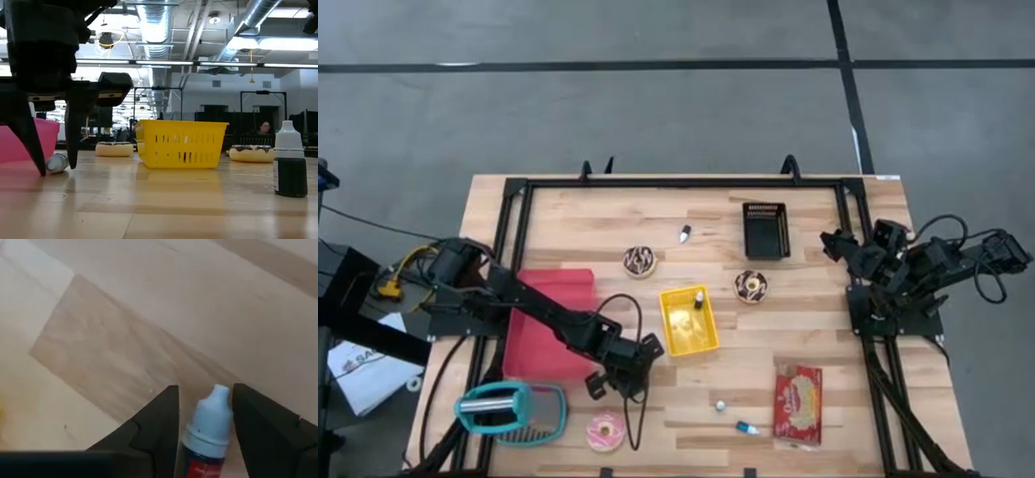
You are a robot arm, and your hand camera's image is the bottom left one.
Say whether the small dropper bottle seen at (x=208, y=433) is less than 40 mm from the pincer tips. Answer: Yes
